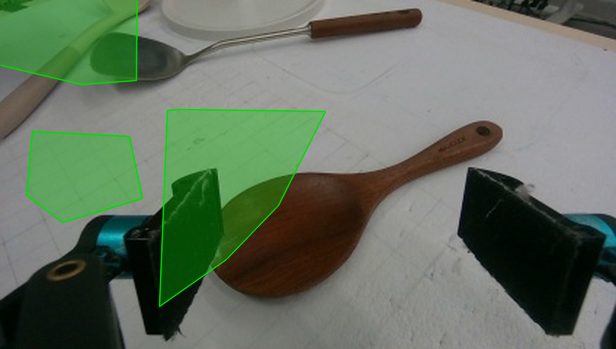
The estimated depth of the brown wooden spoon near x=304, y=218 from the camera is 7 inches.
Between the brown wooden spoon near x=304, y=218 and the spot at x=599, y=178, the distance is 8 inches.
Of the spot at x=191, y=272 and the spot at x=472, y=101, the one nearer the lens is the spot at x=191, y=272.
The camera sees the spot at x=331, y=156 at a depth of 9 inches.
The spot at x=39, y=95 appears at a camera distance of 11 inches.
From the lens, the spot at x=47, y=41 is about 15 inches away.
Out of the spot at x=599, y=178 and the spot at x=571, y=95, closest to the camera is the spot at x=599, y=178.
